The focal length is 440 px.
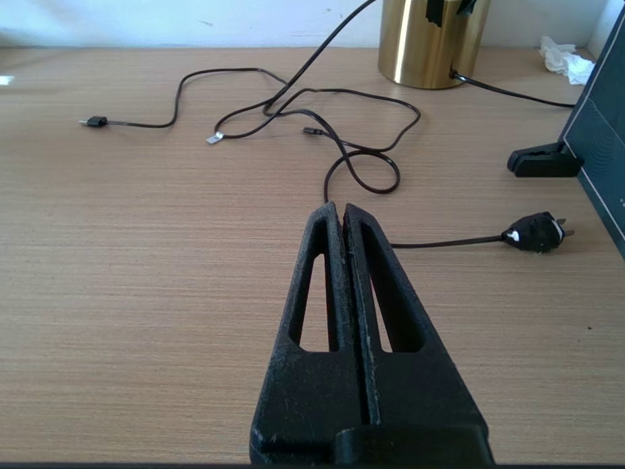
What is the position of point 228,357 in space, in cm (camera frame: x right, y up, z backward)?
(-5.6, -8.3, -29.3)

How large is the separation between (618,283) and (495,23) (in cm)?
39.7

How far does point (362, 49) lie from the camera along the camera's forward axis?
596mm

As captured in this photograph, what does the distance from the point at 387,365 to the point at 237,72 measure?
0.542 meters

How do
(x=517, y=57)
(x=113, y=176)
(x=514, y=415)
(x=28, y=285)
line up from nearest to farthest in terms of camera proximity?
(x=514, y=415)
(x=28, y=285)
(x=113, y=176)
(x=517, y=57)

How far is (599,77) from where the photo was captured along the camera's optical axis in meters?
0.382

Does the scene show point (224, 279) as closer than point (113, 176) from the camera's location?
Yes

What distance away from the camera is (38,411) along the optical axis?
0.880 ft

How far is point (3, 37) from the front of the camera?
597 mm

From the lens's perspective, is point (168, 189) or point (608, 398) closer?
point (608, 398)

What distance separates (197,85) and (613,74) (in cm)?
43.0

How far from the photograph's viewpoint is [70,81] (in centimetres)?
54.2

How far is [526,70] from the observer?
547 millimetres

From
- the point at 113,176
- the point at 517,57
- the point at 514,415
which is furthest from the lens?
the point at 517,57

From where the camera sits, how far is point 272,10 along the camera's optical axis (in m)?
0.571

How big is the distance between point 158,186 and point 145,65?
248mm

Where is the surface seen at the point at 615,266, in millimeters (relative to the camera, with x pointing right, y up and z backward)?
(239, -26, -345)

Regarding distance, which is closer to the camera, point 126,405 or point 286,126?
point 126,405

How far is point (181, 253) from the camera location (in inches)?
13.93

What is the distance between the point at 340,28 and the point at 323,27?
46 millimetres

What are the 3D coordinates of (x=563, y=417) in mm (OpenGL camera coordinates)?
(152, -111, -266)

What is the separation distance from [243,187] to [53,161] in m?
0.203

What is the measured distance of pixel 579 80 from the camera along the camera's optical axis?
0.517 metres
